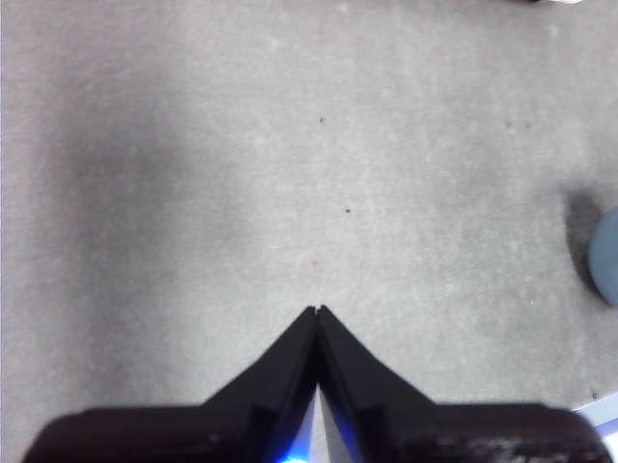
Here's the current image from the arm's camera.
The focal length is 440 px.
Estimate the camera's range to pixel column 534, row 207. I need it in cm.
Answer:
40.5 cm.
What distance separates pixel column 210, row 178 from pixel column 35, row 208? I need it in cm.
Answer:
10.1 cm.
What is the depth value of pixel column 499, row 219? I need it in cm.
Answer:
38.5 cm.
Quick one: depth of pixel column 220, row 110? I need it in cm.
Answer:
30.7 cm.
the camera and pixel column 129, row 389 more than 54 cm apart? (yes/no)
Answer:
No.
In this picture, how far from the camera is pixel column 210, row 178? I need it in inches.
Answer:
11.5 in.
